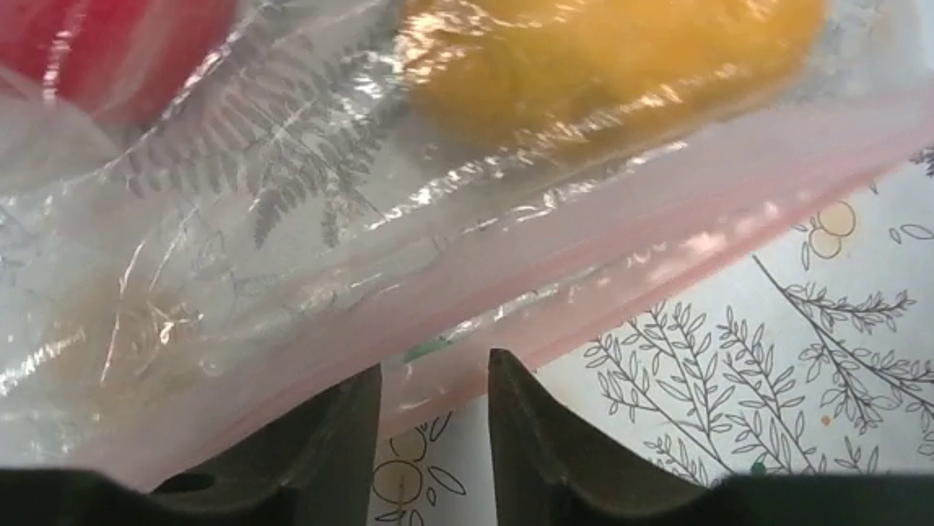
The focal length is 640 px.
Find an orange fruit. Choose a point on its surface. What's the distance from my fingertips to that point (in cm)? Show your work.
Where the fingertips would meet: pixel (432, 366), depth ~ 14.9 cm
Orange fruit: pixel (617, 0), depth ~ 13.0 cm
Ahead = object depth - fingertip depth = 13.0 - 14.9 = -1.9 cm
Right of the fingertips ~ 3.8 cm
Down from the fingertips ~ -7.7 cm
Distance = sqrt(ahead**2 + right**2 + down**2) = sqrt((-1.9)**2 + 3.8**2 + (-7.7)**2) = 8.8 cm
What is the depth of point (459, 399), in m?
0.16
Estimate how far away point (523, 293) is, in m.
0.16
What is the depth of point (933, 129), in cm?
17.2
